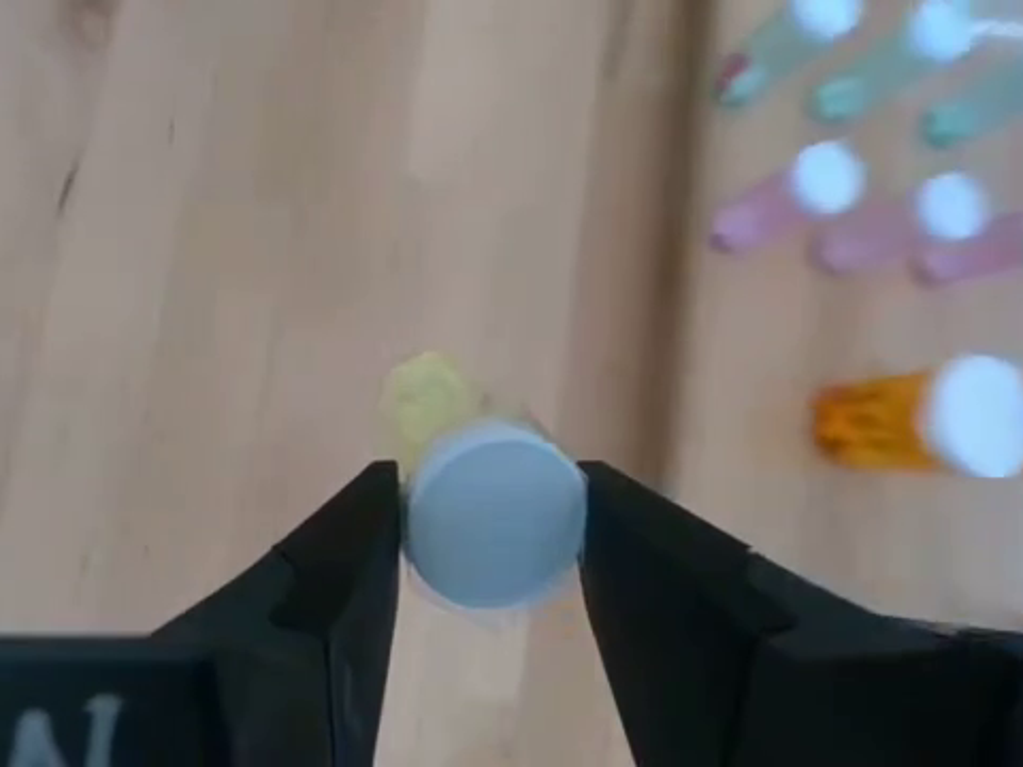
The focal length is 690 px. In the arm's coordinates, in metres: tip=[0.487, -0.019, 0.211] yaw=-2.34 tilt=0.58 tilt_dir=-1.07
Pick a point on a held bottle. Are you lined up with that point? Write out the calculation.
Held bottle: at (486, 512)
Going straight down, the gripper lands at: (489, 496)
Error right in the image: about -0.005 m
Error up in the image: about -0.002 m
Image right, in the arm's axes = (cos(yaw), sin(yaw)) = (cos(-2.34), sin(-2.34)) = (-0.696, -0.718)
Image up, in the arm's axes = (-sin(yaw), cos(yaw)) = (0.718, -0.696)
Move = error right * image right + error up * image up = -0.005 * (-0.696, -0.718) + (-0.002) * (0.718, -0.696) = (0.002, 0.005) m
New position = tip + move = (0.487, -0.019) + (0.002, 0.005) = (0.489, -0.014) m
Length of the move = sqrt(0.002^2 + 0.005^2) = 0.005 m
Lined up (within 0.02 m)? 0.005 < 0.02, so yes
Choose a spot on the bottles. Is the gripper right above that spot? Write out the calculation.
Bottles: at (936, 416)
Going straight down, the gripper lands at: (489, 496)
Error right in the image: about 0.199 m
Error up in the image: about 0.032 m
Image right, in the arm's axes = (cos(yaw), sin(yaw)) = (cos(-2.34), sin(-2.34)) = (-0.696, -0.718)
Image up, in the arm's axes = (-sin(yaw), cos(yaw)) = (0.718, -0.696)
Move = error right * image right + error up * image up = 0.199 * (-0.696, -0.718) + 0.032 * (0.718, -0.696) = (-0.116, -0.165) m
New position = tip + move = (0.487, -0.019) + (-0.116, -0.165) = (0.371, -0.184) m
Length of the move = sqrt((-0.116)^2 + (-0.165)^2) = 0.202 m
Lined up (within 0.02 m)? 0.202 >= 0.02, so no
